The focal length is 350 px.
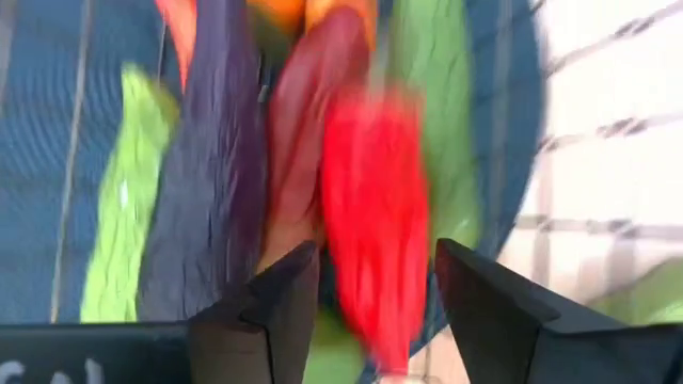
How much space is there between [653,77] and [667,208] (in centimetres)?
7.5

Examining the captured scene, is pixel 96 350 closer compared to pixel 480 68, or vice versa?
pixel 96 350

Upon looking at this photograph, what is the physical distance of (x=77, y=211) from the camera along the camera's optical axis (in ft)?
0.589

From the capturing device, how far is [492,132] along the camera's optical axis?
0.188 meters

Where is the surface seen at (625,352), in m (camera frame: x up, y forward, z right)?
(-0.019, 0.041, 0.034)

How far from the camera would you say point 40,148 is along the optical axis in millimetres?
179

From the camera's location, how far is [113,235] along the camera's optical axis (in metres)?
0.143

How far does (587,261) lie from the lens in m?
0.190

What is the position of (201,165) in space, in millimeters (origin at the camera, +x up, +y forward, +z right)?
(10, 116, -48)

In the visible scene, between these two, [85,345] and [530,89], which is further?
[530,89]

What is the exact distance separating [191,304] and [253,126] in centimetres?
6.8

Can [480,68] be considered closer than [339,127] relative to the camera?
No

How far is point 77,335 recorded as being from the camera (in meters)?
0.036

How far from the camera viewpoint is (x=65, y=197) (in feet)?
0.588

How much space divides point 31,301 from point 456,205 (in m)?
0.218

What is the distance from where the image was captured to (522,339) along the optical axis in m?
0.062

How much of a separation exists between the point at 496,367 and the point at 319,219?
0.298 feet
